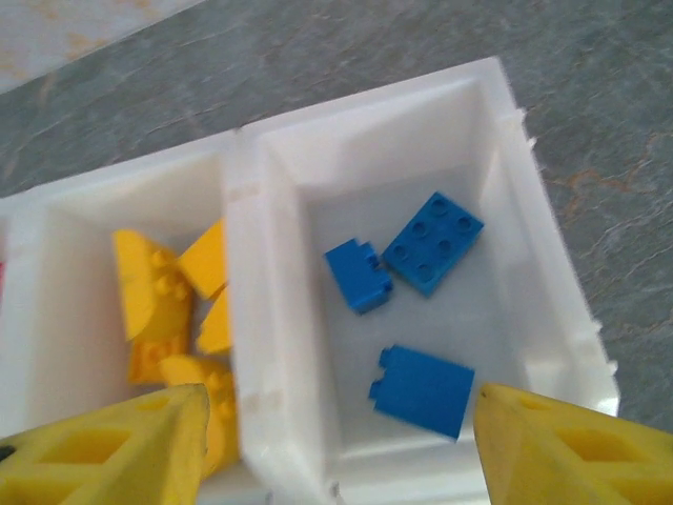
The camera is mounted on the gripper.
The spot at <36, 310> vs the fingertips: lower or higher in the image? higher
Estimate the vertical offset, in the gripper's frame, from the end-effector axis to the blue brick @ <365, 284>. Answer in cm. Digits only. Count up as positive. -3.4
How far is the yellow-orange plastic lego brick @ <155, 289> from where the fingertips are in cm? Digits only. 15.8
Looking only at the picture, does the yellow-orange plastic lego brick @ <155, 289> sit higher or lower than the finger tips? higher
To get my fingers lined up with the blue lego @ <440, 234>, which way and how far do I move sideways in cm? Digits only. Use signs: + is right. 5.2
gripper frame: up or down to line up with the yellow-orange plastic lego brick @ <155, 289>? down
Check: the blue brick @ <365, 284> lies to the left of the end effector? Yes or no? no
